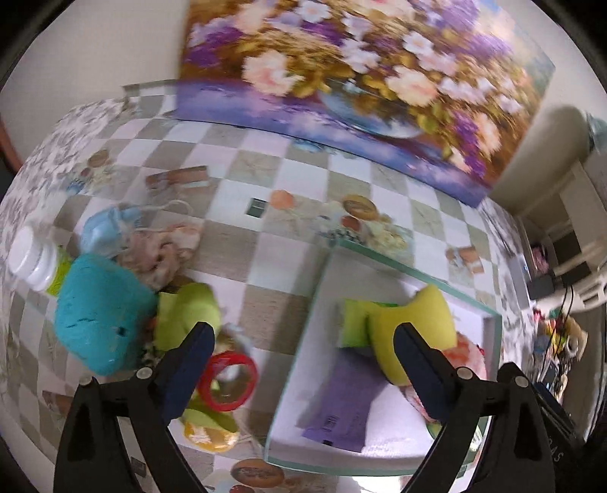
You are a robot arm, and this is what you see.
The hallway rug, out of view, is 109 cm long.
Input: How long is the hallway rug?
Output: The hallway rug is 109 cm long.
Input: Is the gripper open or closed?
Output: Open
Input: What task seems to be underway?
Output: Items on a table seem to be getting sorted into or out of a shallow box.
Input: is the point at (278, 94) more distant from the lens than the spot seen at (426, 313)
Output: yep
Input: What's the camera's distance to the point at (387, 440)? No need to be exact. Say it as you would aloud.
Output: nineteen centimetres
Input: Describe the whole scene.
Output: A table with a checkered, patterned covering holds a cluster of small items on the left, including a turquoise object and a red ring. On the right is a shallow box with a white interior holding a yellow object and a purple packet. A colorful floral painting stands at the back, and dark gripper fingers reach in from the bottom.
